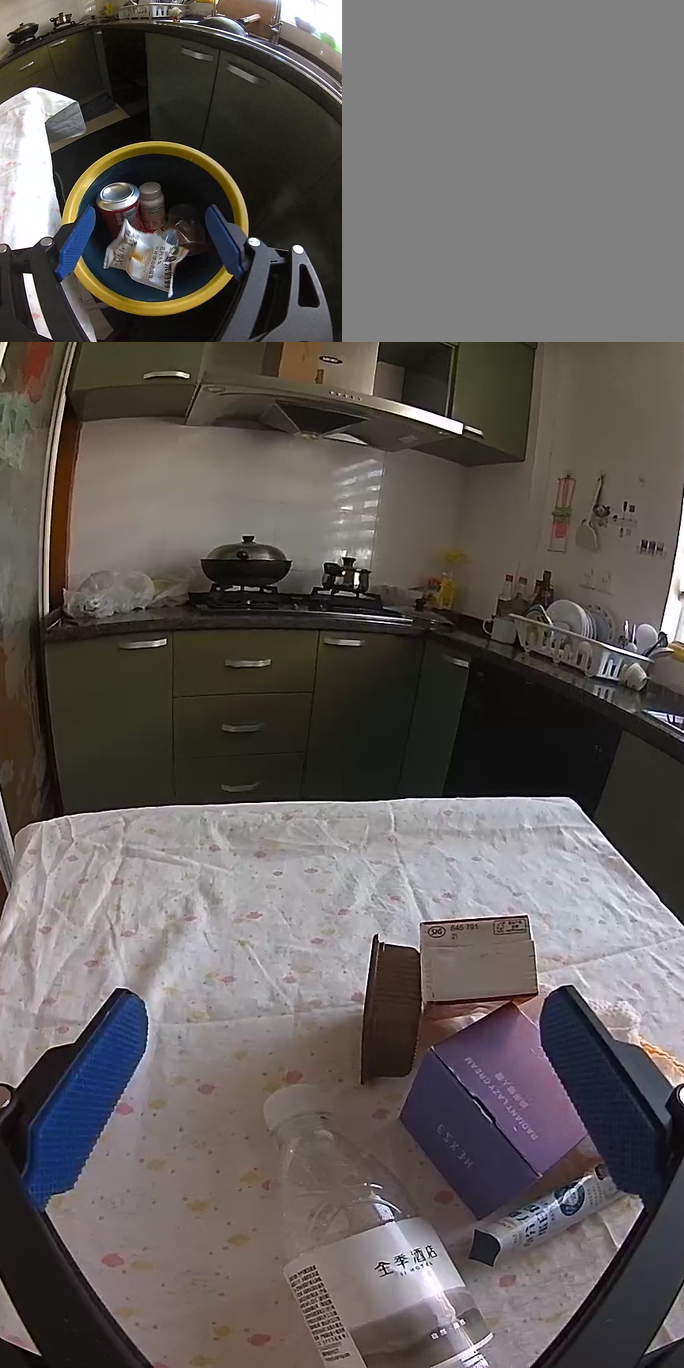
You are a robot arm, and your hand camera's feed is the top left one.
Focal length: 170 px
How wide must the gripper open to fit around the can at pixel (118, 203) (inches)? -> 2.3 in.
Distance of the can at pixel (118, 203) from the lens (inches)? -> 8.6 in.
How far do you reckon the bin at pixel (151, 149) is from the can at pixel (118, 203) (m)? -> 0.096 m.
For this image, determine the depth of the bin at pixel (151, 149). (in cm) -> 25.7 cm.
